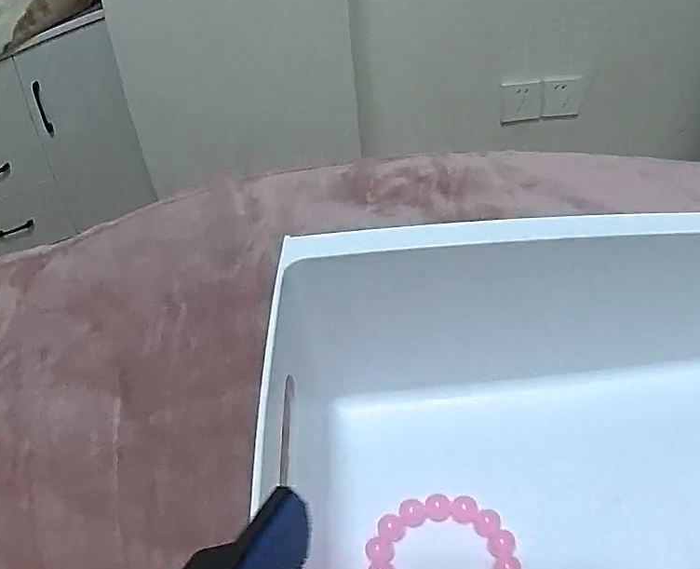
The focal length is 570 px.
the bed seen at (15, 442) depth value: 0.31 m
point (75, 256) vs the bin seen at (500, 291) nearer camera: The bin seen at (500, 291)
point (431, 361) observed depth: 0.27 m
